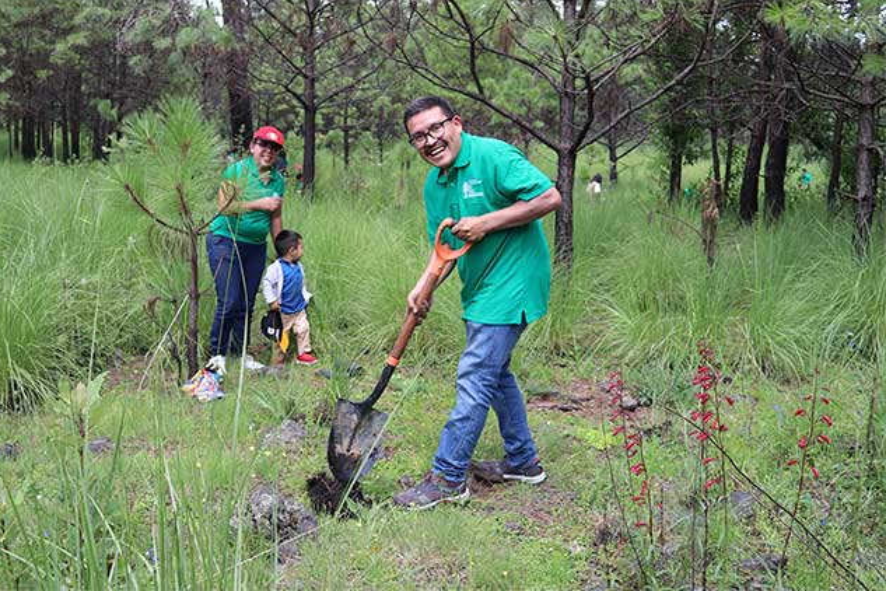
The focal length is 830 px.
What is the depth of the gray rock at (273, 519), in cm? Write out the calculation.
Endpoints: (235, 508), (297, 554)
Real span ≈ 26.0 cm
Apparent span = √((297 - 235)² + (554 - 508)²) = 77 px
Distance = focal length × real span / apparent span = 830 × 26.0 / 77 = 280.3 cm
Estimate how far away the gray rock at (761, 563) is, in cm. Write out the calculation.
Endpoints: (741, 563), (787, 561)
Real span ≈ 14.3 cm
Apparent span = √((787 - 741)² + (563 - 561)²) = 46 px
Distance = focal length × real span / apparent span = 830 × 14.3 / 46 = 258.0 cm
